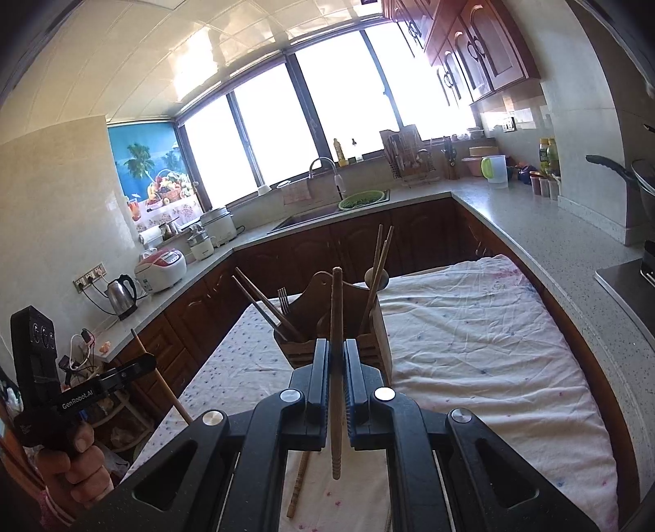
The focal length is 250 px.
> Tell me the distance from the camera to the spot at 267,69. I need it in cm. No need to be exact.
155 cm
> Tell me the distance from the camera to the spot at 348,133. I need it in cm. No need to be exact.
176 cm
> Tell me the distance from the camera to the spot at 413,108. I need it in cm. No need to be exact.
155 cm
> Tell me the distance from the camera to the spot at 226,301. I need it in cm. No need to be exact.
149 cm
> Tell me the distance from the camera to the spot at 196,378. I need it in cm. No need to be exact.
51 cm
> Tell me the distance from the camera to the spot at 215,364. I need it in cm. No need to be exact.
55 cm
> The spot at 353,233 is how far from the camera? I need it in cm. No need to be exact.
140 cm
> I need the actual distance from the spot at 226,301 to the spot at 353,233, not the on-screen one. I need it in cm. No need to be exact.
89 cm
